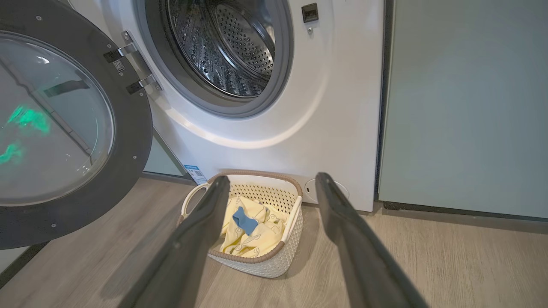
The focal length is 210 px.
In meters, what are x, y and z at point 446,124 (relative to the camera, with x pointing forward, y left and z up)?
(0.318, -0.267, 0.046)

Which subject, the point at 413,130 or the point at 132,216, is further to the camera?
the point at 132,216

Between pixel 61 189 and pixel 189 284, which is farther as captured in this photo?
pixel 61 189

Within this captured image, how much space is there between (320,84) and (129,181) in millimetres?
478

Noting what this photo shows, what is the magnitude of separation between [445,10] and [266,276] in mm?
528

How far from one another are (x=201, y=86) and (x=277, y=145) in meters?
0.240

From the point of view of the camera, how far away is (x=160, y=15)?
423 mm

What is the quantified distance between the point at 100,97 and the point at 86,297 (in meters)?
0.612

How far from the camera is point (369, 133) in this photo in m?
0.376

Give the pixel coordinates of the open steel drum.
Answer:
(226, 47)

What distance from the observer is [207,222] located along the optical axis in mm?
78

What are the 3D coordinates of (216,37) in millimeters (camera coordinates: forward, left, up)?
(672, 183, 376)

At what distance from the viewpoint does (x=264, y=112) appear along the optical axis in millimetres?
457

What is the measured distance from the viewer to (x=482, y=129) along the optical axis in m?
0.303

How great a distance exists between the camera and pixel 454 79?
27.3 cm

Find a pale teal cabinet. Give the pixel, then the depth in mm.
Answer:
(462,107), 292 mm

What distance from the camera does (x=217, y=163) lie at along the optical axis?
2.069ft

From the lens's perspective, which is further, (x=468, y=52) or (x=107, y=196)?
(x=107, y=196)

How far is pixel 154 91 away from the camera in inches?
20.34
